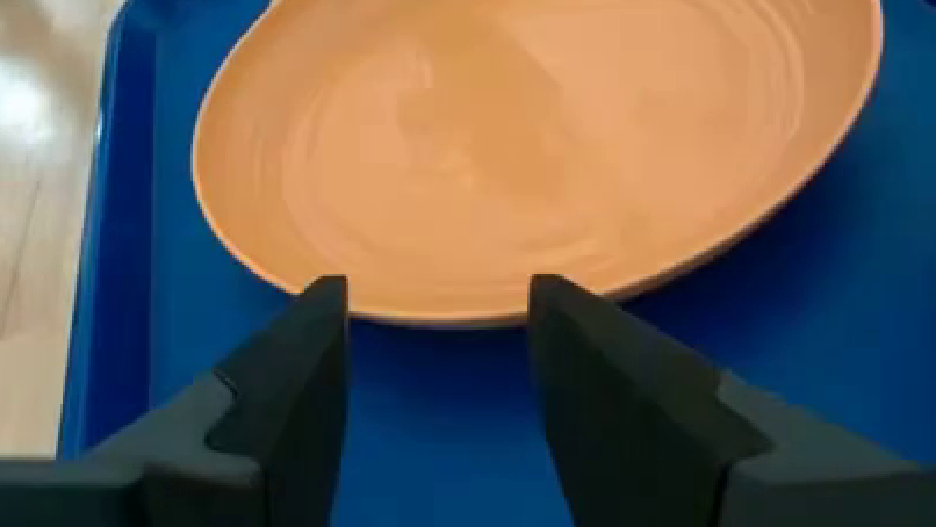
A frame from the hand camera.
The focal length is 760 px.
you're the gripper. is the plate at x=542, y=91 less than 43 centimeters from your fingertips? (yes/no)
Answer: yes
